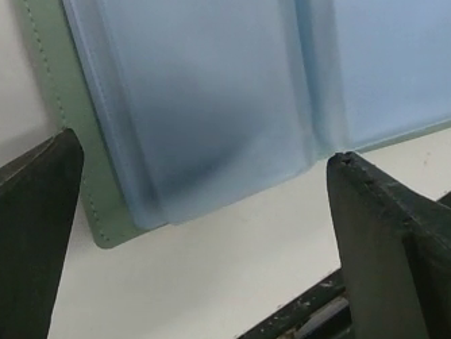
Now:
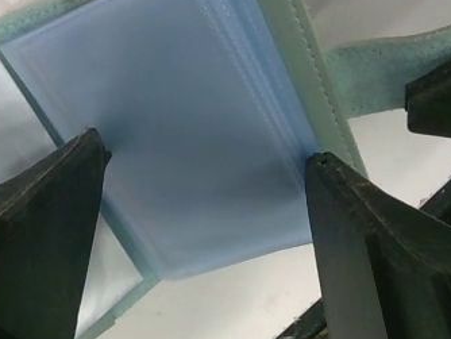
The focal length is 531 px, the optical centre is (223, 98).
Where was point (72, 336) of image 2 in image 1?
moved
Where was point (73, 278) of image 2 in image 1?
on the gripper
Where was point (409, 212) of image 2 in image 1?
on the gripper
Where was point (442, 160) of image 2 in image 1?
out of view
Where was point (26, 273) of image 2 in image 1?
on the gripper
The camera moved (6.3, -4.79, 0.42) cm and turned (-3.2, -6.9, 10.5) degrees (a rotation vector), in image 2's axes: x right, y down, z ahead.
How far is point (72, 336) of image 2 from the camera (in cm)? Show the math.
Same point in image 1: it moved, so can't triangulate
Depth: about 12.8 cm
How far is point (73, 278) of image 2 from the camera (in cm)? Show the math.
Same point in image 1: it moves with the camera, so can't triangulate
Depth: about 12.9 cm
